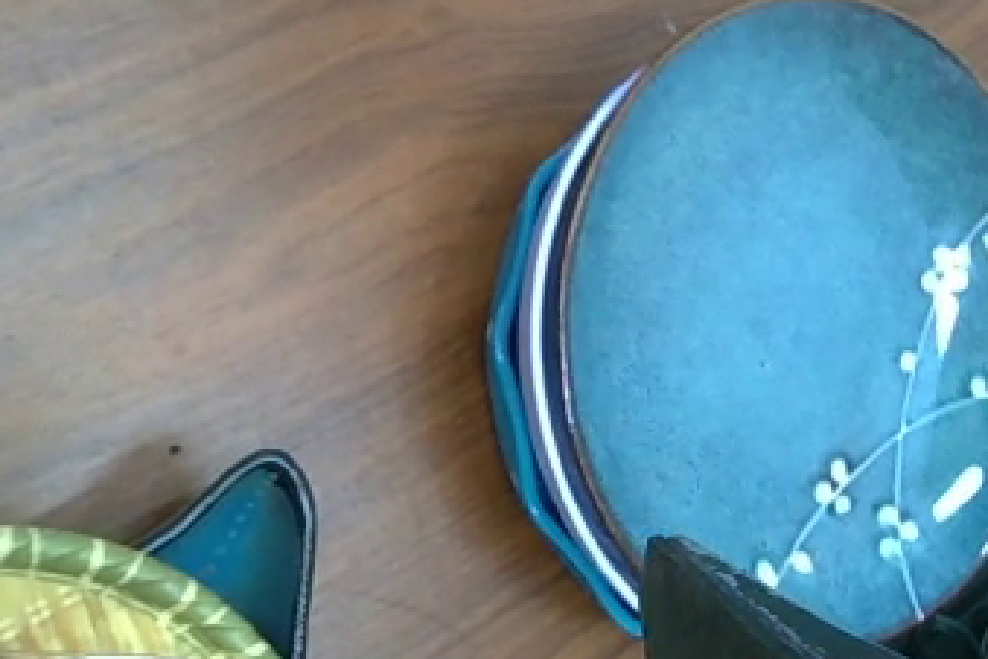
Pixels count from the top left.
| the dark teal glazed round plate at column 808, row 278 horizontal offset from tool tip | 15.6 centimetres to the right |
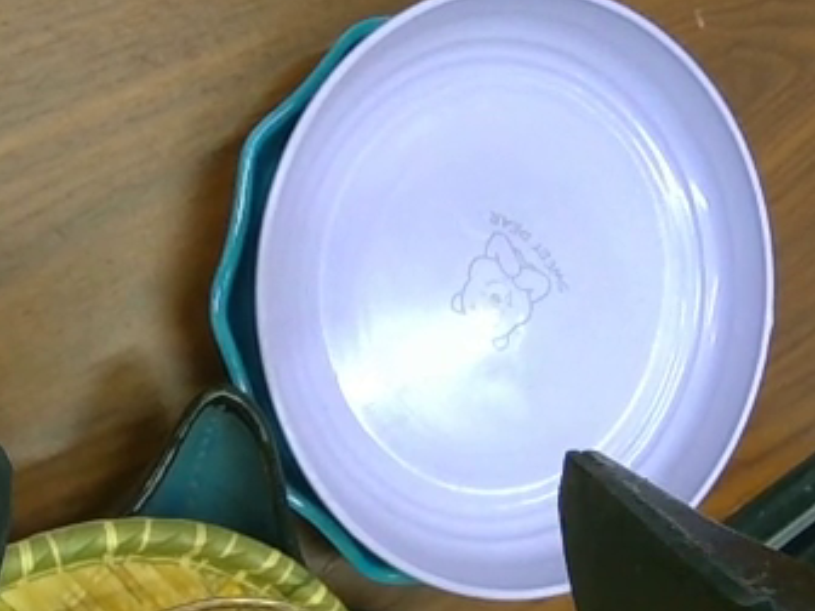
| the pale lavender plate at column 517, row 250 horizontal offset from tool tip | 7.2 centimetres to the right |
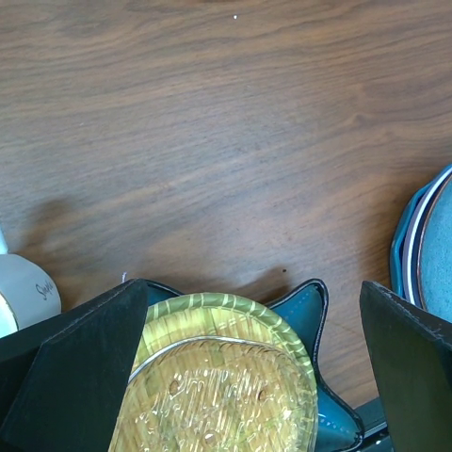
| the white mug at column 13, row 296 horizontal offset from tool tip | 10.9 centimetres to the left |
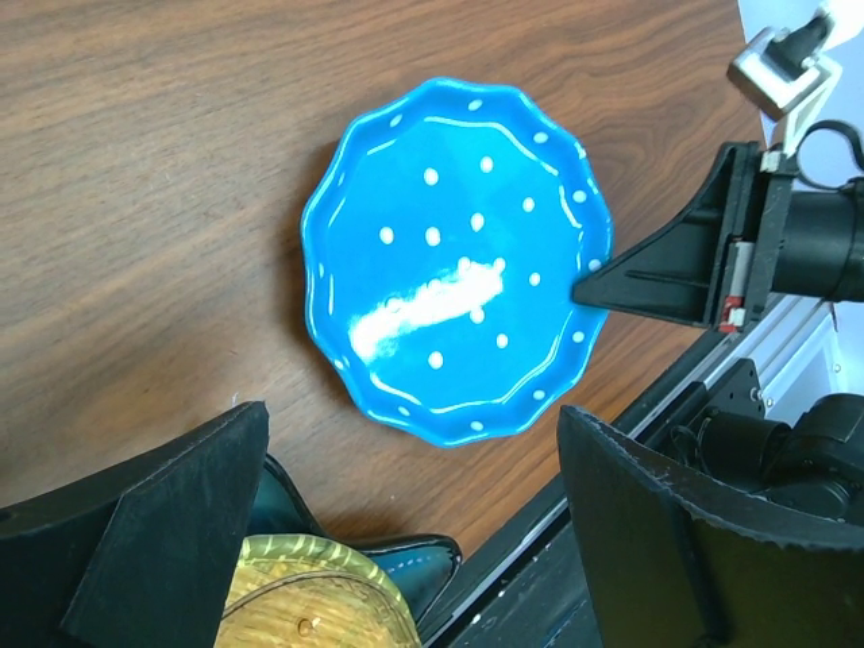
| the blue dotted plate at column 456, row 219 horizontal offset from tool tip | 1.8 centimetres to the right |
